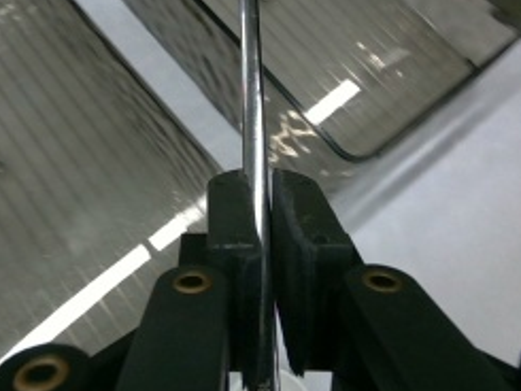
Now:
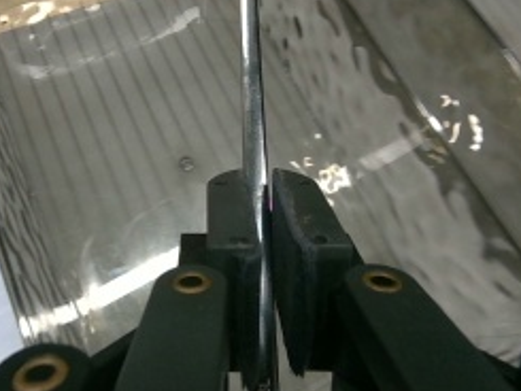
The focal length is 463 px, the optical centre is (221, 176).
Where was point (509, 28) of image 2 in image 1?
out of view
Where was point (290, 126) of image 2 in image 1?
[89, 112]
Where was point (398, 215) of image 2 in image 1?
[196, 169]
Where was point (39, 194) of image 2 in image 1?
out of view
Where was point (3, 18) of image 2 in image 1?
out of view
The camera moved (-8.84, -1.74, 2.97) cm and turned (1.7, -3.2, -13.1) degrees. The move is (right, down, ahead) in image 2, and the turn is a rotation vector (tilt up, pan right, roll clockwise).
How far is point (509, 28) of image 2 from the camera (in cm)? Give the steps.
Match in image 1: out of view, so can't triangulate
Estimated depth ≈ 27.9 cm
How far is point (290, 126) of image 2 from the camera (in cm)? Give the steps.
Match in image 1: (89, 112)
Lens distortion: small
With the camera's turn undone = (89, 112) rotated by (-1.7, 3.2, 13.1) degrees = (133, 102)
Parallax in x = 133 − 290 = -157 px
Pixels from centre = 133 − 221 = -88 px
Depth = (focal length × move right − pixels from centre × move ahead) ÷ parallax = (463 × (-8.84) − (-88) × 2.97) ÷ (-157) = (-4092.92 − (-261.36)) ÷ (-157) = -3831.56 ÷ (-157) = 24.4 cm
